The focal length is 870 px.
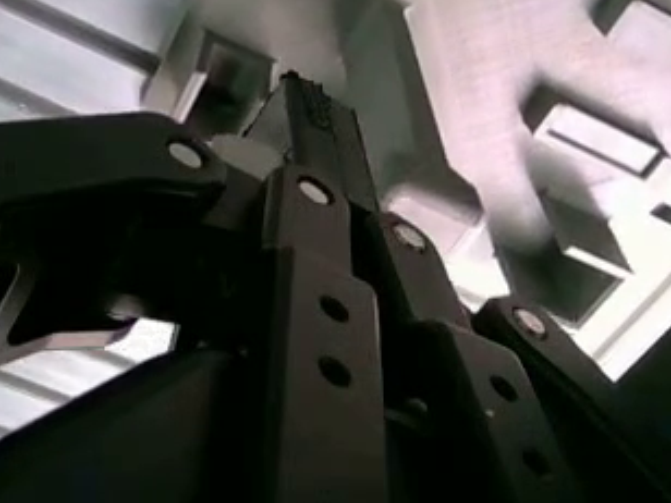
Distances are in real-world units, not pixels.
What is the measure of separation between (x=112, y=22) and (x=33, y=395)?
0.217 m

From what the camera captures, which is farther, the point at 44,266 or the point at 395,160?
the point at 395,160

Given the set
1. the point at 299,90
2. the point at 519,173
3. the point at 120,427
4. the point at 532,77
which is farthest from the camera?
the point at 519,173

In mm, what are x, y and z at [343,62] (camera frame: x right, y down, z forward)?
(3, -74, 334)

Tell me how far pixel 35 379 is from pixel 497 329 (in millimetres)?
370

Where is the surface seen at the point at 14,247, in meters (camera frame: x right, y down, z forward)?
(-0.037, 0.000, 0.096)

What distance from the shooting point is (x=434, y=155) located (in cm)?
23.2

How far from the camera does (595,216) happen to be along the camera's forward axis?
1.276 ft

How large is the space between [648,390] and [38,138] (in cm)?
151.7

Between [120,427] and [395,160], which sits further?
[395,160]

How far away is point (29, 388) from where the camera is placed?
1.467ft

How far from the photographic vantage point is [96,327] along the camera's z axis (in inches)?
4.32

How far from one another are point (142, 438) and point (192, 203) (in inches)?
1.69

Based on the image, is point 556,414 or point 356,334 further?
point 556,414

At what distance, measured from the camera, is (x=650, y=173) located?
36.5cm

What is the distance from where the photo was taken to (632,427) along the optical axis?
0.385 ft

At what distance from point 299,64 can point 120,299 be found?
0.243 metres

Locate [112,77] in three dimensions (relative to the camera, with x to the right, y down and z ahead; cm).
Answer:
(-9.2, -7.2, 34.4)

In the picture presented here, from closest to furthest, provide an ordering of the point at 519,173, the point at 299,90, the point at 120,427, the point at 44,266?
the point at 120,427 < the point at 44,266 < the point at 299,90 < the point at 519,173

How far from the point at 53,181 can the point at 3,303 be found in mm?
15

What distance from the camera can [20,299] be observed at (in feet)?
0.332

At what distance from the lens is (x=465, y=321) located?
0.121m

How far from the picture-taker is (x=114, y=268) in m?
0.111
